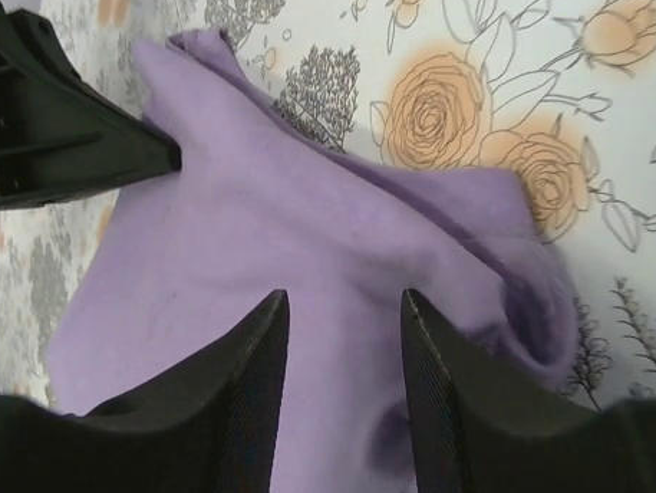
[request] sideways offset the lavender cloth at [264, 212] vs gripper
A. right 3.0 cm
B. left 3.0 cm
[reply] B.
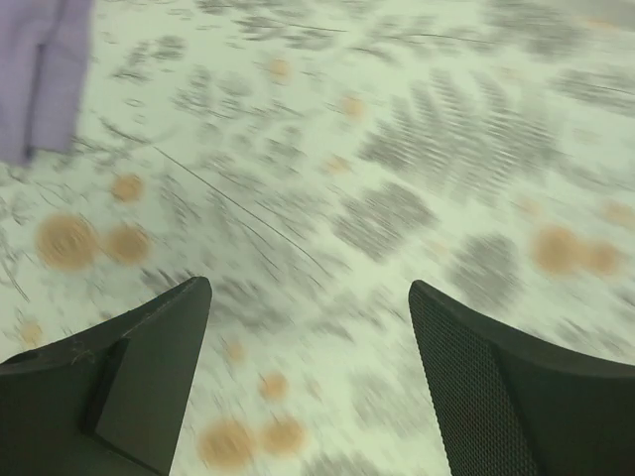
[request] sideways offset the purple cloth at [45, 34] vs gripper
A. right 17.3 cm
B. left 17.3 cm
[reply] B.
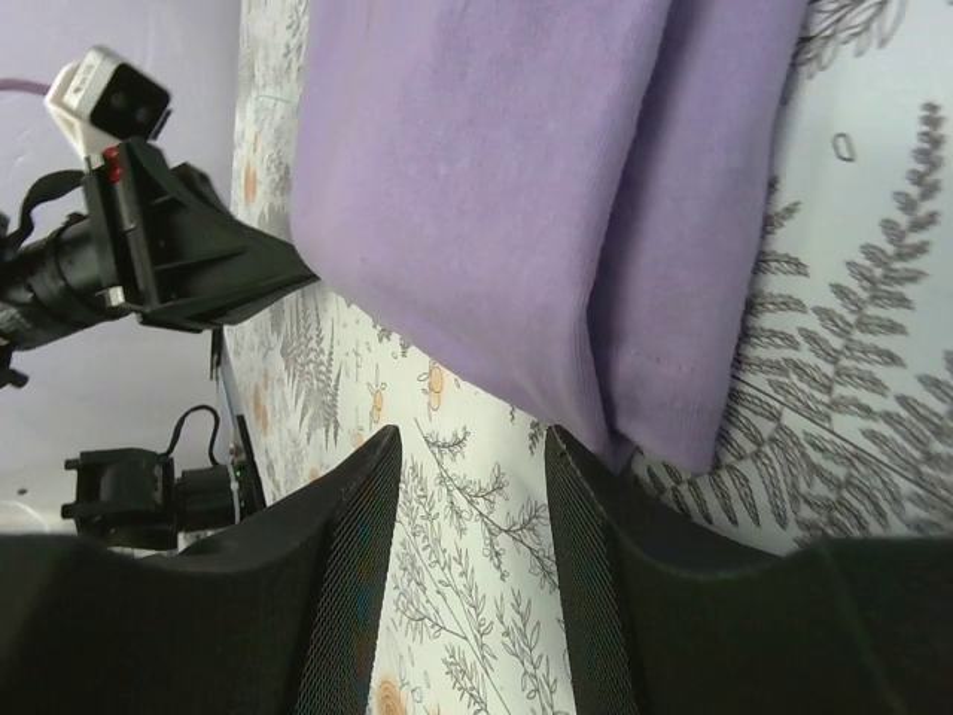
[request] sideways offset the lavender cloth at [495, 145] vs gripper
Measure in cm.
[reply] right 0.5 cm
